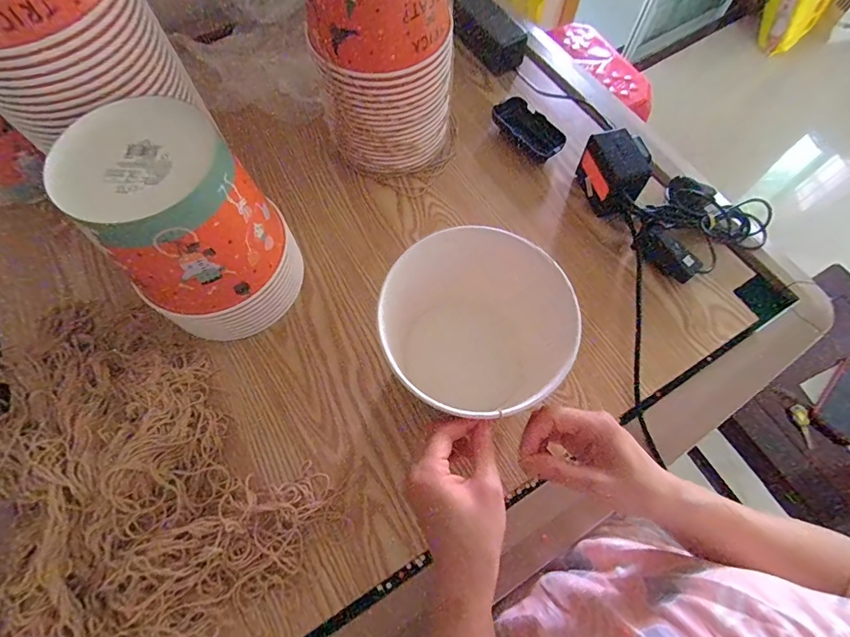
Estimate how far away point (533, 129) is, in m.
0.572
